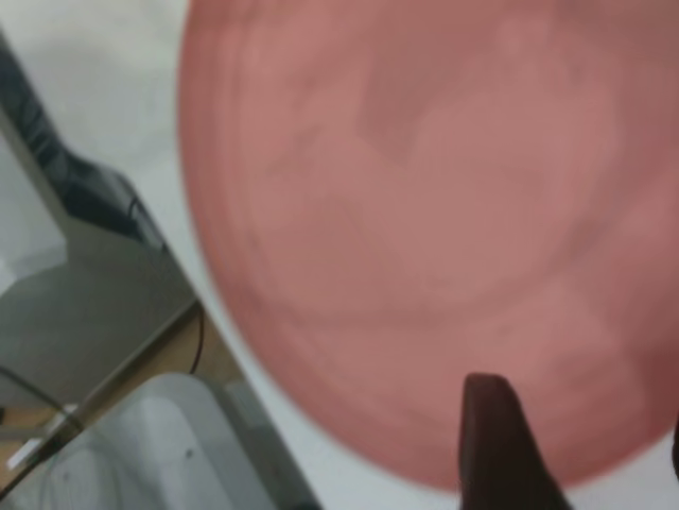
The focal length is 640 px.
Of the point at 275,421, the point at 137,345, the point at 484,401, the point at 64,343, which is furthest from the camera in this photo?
the point at 137,345

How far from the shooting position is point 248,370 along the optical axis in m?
0.35

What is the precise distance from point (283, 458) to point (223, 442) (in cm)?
11.7

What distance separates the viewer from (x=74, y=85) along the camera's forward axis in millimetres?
432

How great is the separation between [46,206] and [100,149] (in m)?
0.64

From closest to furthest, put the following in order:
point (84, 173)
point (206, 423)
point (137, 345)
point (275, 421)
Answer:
point (275, 421) → point (206, 423) → point (137, 345) → point (84, 173)

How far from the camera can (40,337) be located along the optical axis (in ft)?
3.40

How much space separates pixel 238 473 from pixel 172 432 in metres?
0.08

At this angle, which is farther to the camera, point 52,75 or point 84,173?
point 84,173

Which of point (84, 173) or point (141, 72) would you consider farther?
point (84, 173)

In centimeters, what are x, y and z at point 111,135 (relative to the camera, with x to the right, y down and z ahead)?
(-14.1, -7.9, 41.2)

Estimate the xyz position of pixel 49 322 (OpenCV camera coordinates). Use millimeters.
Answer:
(-448, 98, 1026)

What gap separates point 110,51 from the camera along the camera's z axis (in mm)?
428

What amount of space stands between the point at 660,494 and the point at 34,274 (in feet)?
2.85

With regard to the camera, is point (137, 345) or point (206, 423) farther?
point (137, 345)

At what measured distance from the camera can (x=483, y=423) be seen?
10.1 cm

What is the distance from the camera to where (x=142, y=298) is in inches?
46.80

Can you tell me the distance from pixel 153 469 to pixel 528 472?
0.67 m

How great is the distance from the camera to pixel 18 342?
1005 millimetres

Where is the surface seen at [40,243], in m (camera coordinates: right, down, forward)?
(-0.425, -0.024, 0.945)

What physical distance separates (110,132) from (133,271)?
75.3 cm

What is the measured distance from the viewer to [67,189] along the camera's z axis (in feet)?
4.45

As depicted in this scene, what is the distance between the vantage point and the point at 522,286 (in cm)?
29.2
